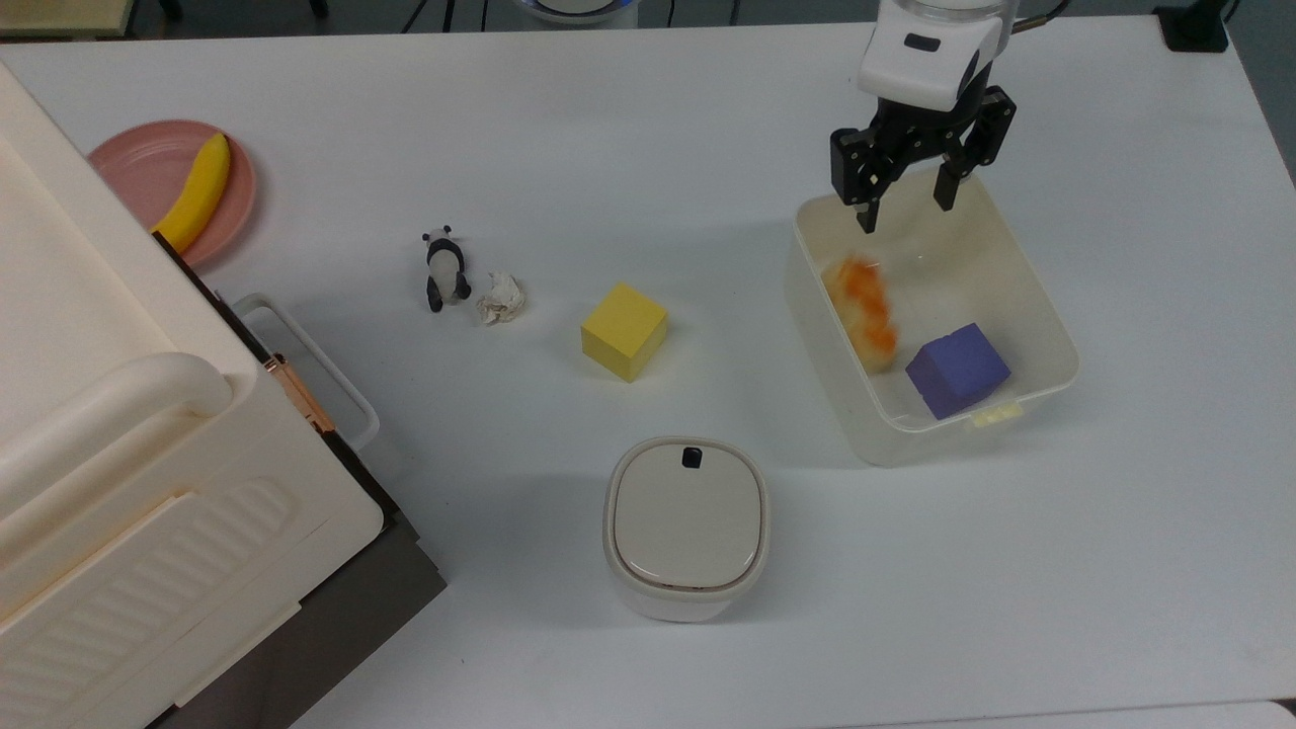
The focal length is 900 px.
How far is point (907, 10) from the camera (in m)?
0.576
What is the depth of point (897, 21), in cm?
57.5
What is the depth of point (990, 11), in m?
0.564
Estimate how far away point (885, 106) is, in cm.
65.8
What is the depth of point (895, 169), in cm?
69.3
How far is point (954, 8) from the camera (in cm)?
56.1
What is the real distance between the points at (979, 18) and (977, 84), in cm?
6.5
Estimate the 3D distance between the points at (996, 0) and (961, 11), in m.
0.022
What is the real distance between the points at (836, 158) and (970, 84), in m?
0.114
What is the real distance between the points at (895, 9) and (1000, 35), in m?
0.072
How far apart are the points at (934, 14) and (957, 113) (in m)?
0.089
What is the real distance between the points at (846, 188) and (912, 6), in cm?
15.9
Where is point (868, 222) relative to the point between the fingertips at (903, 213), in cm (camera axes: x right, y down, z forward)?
-3.4, 1.0, -1.6
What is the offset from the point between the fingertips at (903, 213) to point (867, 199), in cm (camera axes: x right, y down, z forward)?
-4.2, -0.3, -4.6
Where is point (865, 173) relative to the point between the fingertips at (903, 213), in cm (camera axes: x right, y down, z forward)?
-4.3, -2.5, -4.2
